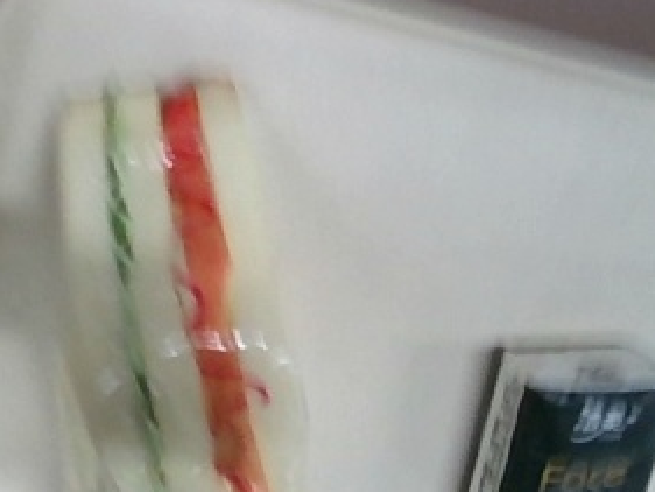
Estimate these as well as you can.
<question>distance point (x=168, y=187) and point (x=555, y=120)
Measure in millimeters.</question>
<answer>I get 129 mm.</answer>
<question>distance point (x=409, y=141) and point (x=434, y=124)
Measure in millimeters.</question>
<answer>I get 9 mm.</answer>
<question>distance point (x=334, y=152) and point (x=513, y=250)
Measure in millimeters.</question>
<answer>I get 74 mm.</answer>
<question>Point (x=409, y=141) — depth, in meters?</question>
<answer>I'd say 0.281 m.</answer>
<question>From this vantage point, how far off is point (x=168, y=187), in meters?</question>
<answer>The camera is 0.234 m from point (x=168, y=187).</answer>
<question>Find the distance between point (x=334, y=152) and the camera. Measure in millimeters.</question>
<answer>275 mm from the camera.</answer>
